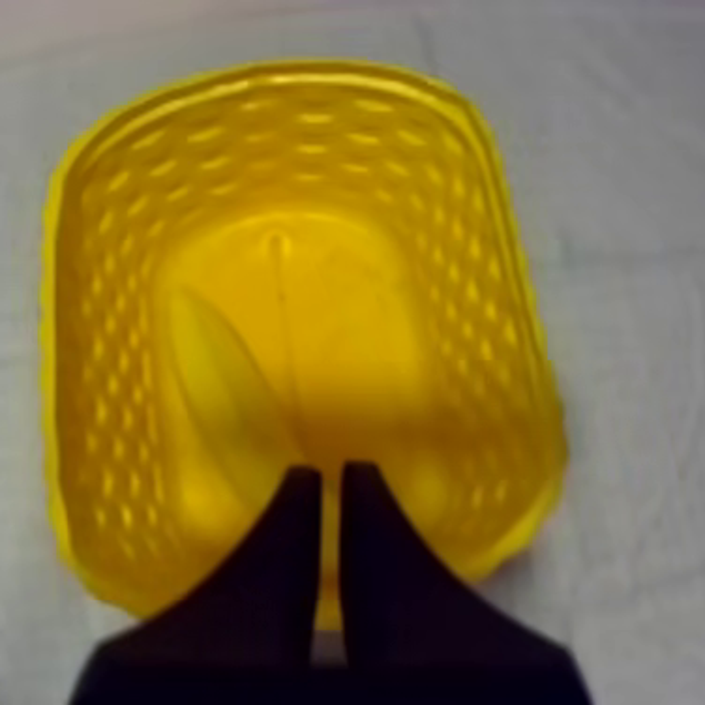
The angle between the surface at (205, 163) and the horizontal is 83°.
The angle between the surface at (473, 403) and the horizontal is 77°.
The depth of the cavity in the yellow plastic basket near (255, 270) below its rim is 10.6 cm.
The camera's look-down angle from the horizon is 73°.
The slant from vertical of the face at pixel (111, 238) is 10°.
